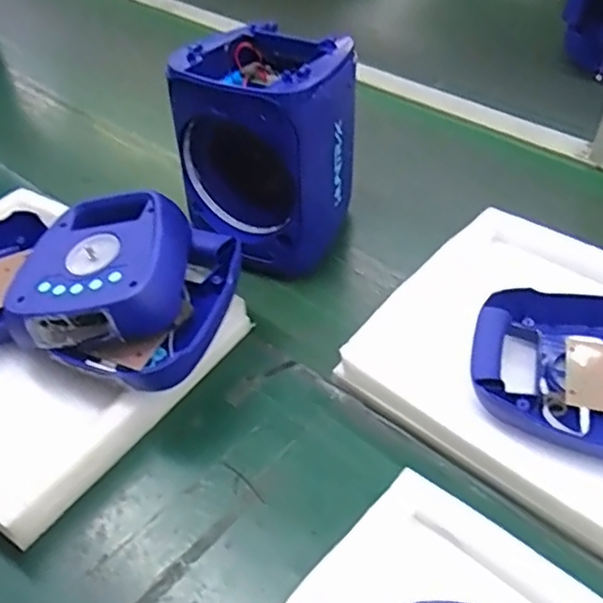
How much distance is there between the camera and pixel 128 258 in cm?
56.6

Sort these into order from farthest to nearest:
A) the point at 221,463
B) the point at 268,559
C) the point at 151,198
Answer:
the point at 151,198 > the point at 221,463 > the point at 268,559

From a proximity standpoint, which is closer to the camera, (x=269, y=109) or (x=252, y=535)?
(x=252, y=535)

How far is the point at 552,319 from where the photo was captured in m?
0.618

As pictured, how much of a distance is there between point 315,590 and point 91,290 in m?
0.305

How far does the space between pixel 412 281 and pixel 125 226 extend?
0.290 metres

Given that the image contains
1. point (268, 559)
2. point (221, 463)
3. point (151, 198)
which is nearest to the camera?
point (268, 559)

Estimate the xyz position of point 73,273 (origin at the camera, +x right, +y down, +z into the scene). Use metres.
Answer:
(-0.206, -0.026, 0.580)

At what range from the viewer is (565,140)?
2.888 ft

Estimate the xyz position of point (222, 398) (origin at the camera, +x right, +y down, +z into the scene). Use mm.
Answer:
(-74, 91, 602)

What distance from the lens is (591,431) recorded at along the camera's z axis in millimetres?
524

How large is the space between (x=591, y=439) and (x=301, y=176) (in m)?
0.352

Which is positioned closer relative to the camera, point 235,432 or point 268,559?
point 268,559

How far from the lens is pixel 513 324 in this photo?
60.2cm

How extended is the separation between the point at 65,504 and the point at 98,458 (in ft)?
0.140

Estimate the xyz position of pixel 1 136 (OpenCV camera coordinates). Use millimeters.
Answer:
(-592, -326, 1262)

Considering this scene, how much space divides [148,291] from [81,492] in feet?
0.570

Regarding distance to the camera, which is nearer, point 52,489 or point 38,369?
point 52,489

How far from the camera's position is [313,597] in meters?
0.431

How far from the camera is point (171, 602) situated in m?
0.469

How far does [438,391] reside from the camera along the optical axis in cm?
59.4

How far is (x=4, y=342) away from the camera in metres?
0.610

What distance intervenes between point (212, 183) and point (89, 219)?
0.484 ft
